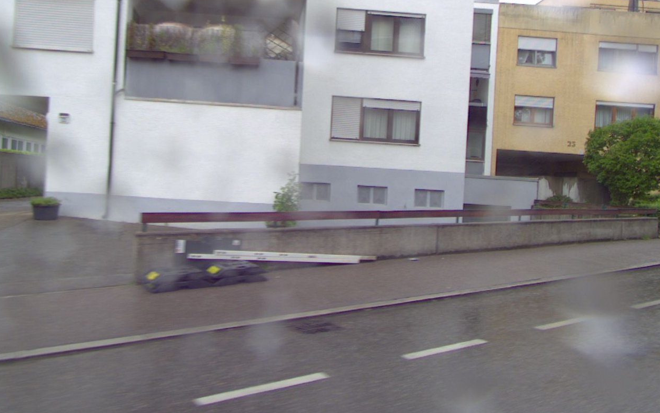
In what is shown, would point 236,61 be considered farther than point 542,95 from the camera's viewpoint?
No

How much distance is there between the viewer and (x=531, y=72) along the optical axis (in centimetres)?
2611

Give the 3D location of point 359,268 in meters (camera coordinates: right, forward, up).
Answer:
(0.46, 8.64, -0.98)

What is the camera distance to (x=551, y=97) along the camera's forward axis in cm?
2633

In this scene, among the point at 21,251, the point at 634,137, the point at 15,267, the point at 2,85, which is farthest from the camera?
the point at 634,137

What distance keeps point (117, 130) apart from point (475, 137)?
19.1m

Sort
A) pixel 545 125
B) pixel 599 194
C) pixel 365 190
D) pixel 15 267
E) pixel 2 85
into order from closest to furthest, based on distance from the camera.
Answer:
1. pixel 15 267
2. pixel 2 85
3. pixel 365 190
4. pixel 599 194
5. pixel 545 125

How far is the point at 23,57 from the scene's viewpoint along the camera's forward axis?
38.7ft

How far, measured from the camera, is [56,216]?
11673mm

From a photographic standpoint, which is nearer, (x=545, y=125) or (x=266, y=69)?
(x=266, y=69)

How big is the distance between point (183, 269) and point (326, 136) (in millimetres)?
10682

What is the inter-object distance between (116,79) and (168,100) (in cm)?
134

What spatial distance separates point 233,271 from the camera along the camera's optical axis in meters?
7.09

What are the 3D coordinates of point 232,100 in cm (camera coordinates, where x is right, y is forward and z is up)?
(-244, 1264, 253)

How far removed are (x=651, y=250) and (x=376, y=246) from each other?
6.78 metres

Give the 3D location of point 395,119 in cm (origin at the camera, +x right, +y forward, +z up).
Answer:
(213, 1751, 279)

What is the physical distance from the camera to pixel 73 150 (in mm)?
12124

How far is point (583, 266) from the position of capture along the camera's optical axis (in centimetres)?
986

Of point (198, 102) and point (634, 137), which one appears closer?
point (198, 102)

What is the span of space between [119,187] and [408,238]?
283 inches

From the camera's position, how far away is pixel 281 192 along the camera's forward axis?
1244 centimetres

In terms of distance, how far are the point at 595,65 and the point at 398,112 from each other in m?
14.7

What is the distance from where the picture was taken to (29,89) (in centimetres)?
1188
